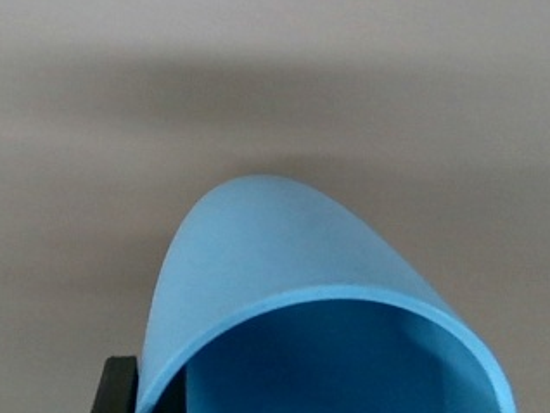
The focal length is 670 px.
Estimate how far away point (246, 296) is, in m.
0.124
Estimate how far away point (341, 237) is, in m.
0.161
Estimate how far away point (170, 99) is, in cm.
31.9
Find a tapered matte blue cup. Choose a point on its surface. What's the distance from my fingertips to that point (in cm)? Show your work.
Where the fingertips would meet: pixel (143, 397), depth ≈ 16.4 cm
Tapered matte blue cup: pixel (312, 343), depth ≈ 21.9 cm
Ahead = object depth - fingertip depth = 21.9 - 16.4 = 5.5 cm
Right of the fingertips ≈ 5.2 cm
Down from the fingertips ≈ 0.3 cm
Straight-line distance = sqrt(ahead^2 + right^2 + down^2) = sqrt(5.5^2 + 5.2^2 + 0.3^2) = 7.6 cm
